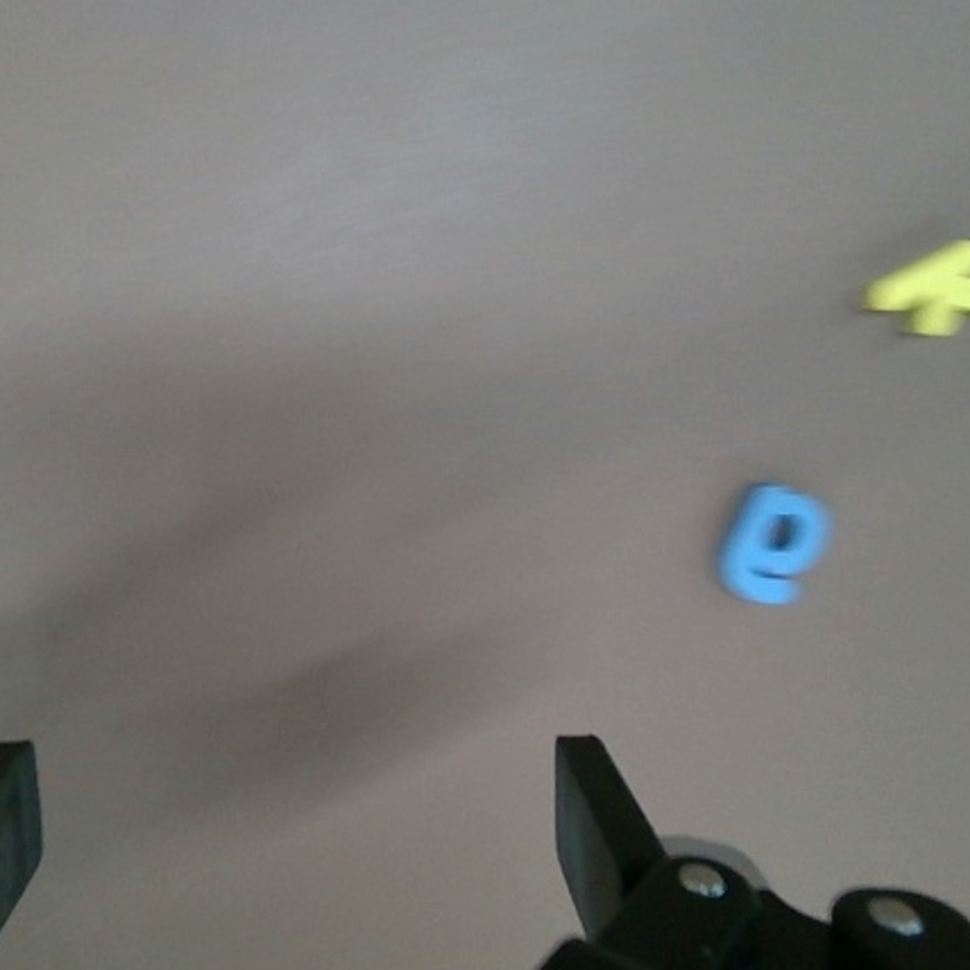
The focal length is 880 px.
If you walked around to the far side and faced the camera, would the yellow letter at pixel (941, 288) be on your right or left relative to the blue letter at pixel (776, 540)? Left
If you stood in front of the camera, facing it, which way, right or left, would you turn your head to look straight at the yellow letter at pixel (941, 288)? Left
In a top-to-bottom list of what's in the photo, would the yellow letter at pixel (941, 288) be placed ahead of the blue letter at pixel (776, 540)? Yes
